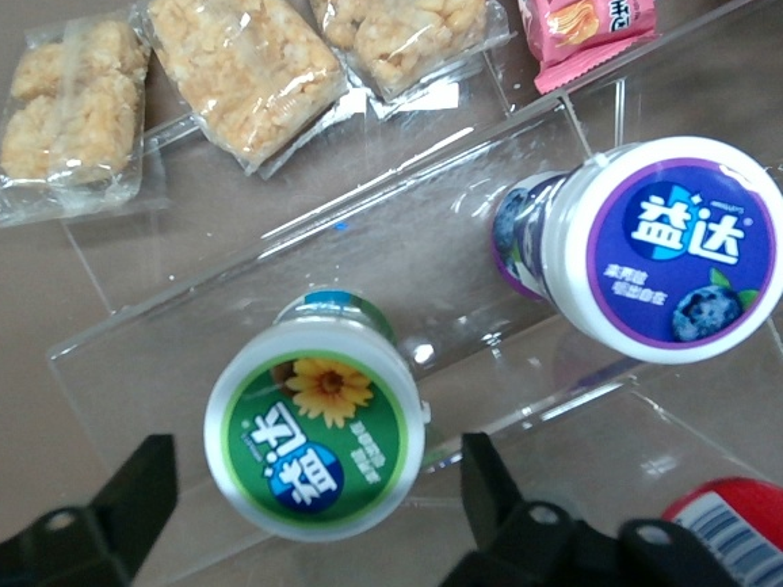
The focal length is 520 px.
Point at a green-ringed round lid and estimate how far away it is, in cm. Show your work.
Position in the image: (317, 427)
Endpoints: (248, 345), (396, 507)
Span in pixels = sqrt((396 - 248)**2 + (507 - 345)**2) = 219 px
Real span ~ 5.4 cm
Distance = focal length * real span / span in pixels = 520 * 5.4 / 219 = 12.8 cm
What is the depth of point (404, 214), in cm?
28.5
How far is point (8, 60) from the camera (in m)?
0.289
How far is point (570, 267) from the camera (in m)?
0.124
